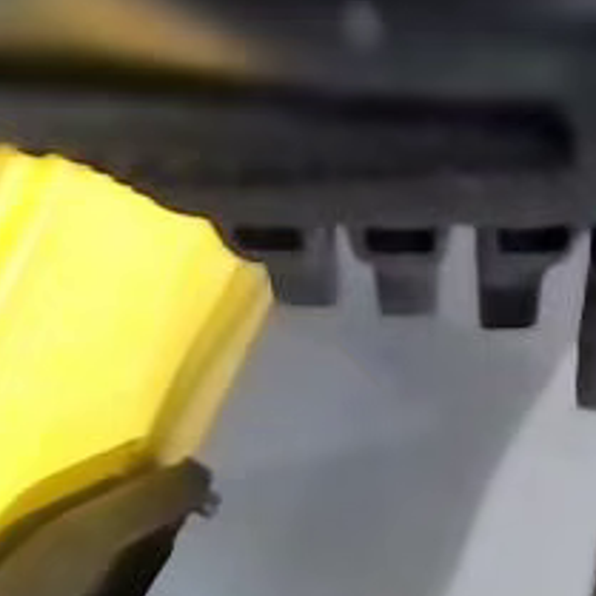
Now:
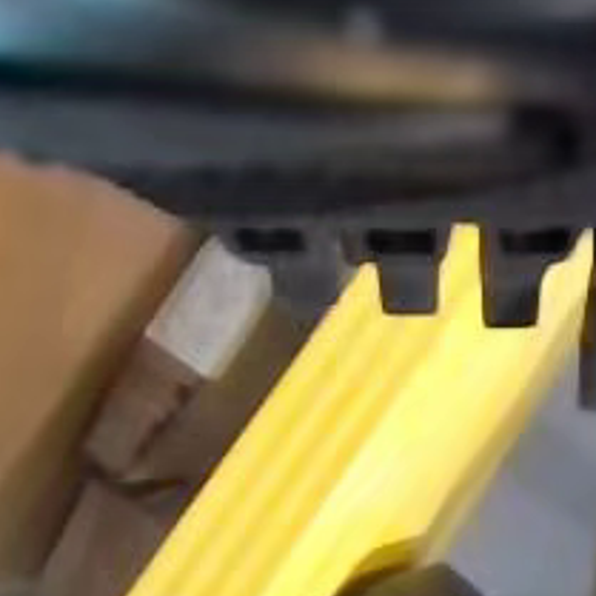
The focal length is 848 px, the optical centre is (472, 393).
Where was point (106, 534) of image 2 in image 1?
out of view
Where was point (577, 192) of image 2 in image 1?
on the gripper
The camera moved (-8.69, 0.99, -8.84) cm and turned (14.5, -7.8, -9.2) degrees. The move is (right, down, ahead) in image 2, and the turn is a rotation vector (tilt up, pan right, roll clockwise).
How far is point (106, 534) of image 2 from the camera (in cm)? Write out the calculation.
Match in image 1: out of view, so can't triangulate
Depth by eye ≈ 59.9 cm
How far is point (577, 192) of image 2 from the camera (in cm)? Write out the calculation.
Match in image 1: it moves with the camera, so can't triangulate
Depth by eye ≈ 6.8 cm
